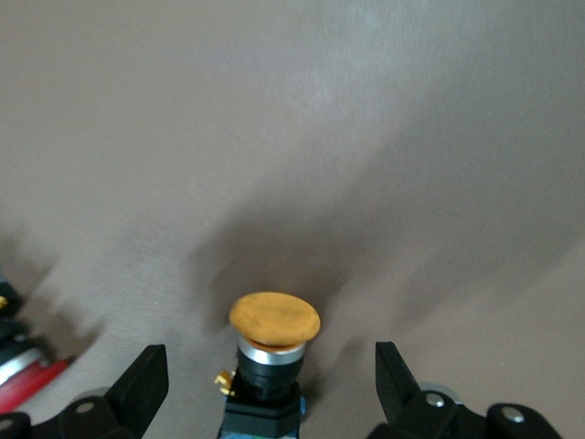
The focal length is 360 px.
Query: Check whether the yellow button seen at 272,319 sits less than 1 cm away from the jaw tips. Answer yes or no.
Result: no
